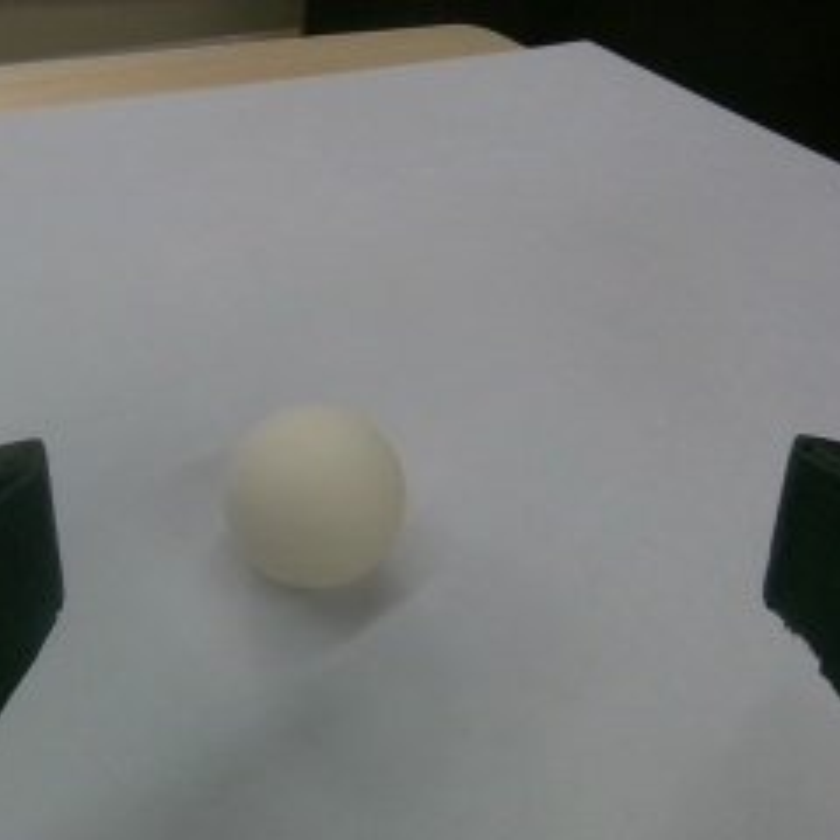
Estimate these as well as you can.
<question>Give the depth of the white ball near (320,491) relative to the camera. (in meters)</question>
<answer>about 0.153 m</answer>
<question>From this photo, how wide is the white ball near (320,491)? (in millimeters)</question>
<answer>about 38 mm</answer>
